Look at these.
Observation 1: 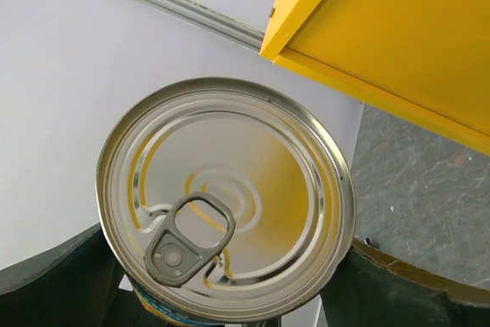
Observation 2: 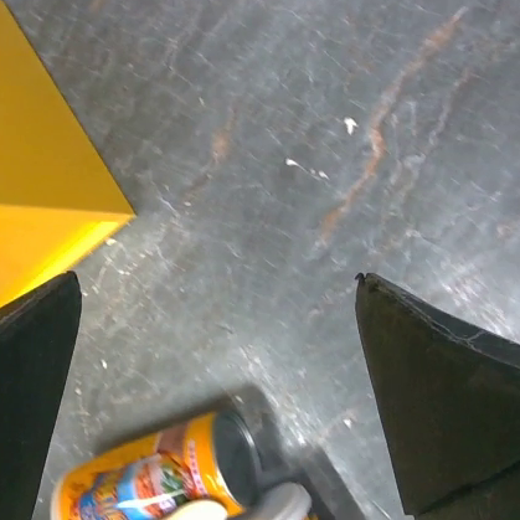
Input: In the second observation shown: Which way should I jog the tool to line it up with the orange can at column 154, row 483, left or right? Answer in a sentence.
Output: In the photo, the orange can at column 154, row 483 is found to the left of the gripper.
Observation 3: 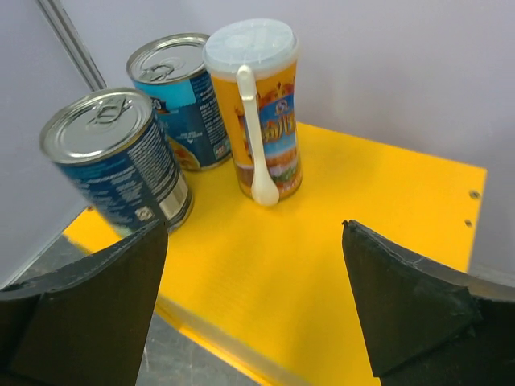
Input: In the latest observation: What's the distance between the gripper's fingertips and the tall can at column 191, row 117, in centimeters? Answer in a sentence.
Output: The gap from the gripper tips to the tall can at column 191, row 117 is around 16.9 centimetres.
